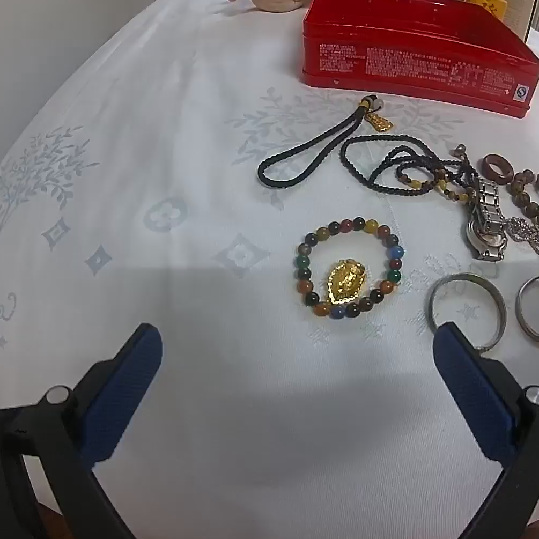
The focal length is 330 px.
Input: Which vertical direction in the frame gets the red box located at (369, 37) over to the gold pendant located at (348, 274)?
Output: down
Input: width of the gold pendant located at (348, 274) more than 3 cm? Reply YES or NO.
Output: NO
